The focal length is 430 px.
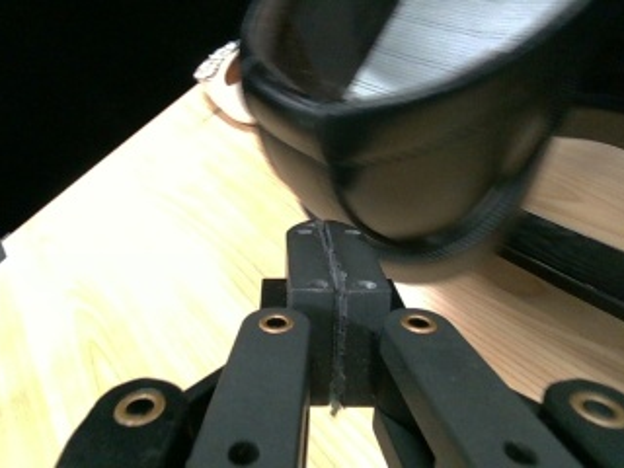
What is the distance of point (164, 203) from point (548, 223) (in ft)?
0.983

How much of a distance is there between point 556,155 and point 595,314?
110 mm

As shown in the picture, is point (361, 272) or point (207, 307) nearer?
point (361, 272)

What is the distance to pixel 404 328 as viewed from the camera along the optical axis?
7.3 cm

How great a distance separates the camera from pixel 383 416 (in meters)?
0.076

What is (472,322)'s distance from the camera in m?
0.232

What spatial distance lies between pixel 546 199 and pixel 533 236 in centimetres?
3.9

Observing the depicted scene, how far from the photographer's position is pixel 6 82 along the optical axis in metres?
0.700

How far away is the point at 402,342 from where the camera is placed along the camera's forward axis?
6.9 cm

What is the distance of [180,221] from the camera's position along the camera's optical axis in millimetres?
358

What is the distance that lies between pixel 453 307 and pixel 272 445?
21.1 cm

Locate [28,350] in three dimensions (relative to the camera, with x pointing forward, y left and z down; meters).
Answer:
(0.326, 0.228, 0.093)

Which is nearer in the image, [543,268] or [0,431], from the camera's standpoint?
[543,268]

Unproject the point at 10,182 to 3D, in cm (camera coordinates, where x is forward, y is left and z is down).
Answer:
(76.7, 57.1, -9.8)

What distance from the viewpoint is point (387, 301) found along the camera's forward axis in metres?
0.081

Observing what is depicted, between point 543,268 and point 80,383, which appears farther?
point 80,383

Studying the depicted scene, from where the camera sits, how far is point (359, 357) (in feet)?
0.273
